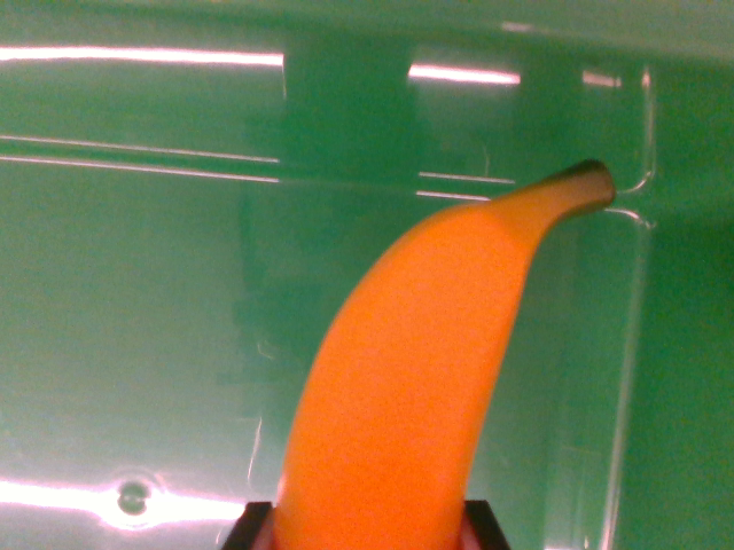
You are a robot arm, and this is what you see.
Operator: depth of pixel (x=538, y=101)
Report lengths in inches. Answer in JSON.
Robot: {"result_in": 9.2}
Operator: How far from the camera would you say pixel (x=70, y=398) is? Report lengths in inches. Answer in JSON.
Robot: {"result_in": 9.5}
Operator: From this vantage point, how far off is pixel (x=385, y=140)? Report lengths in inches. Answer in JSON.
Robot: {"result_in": 9.2}
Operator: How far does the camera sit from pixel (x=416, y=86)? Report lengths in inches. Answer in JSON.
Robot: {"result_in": 9.1}
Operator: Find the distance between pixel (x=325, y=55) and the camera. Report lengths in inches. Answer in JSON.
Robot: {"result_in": 9.0}
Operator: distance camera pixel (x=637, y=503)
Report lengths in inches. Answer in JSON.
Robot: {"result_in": 9.6}
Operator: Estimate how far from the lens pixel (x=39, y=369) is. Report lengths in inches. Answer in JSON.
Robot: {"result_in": 9.5}
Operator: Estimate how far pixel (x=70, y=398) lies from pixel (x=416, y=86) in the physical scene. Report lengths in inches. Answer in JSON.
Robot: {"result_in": 6.2}
